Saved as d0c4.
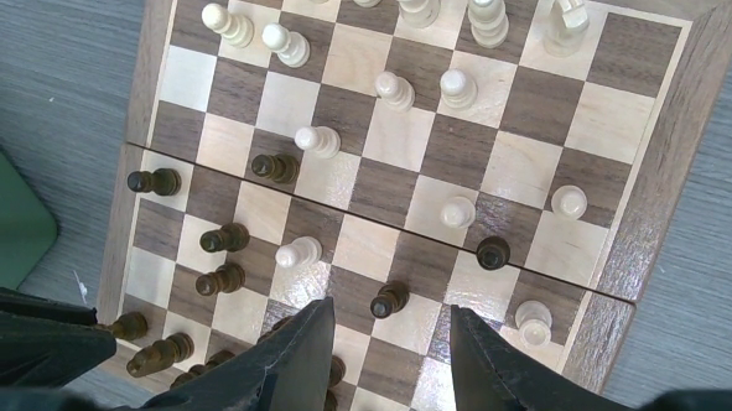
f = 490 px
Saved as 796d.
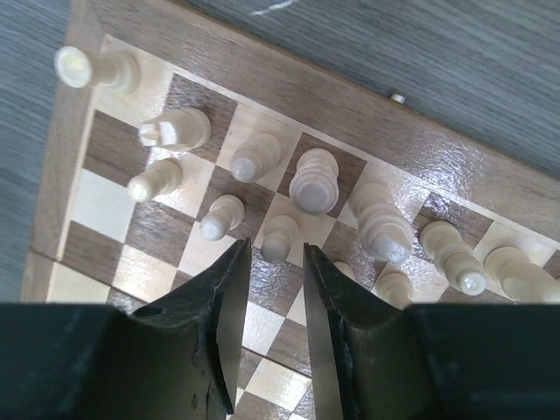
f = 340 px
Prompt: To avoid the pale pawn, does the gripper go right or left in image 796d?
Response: left

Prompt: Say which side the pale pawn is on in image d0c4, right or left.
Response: left

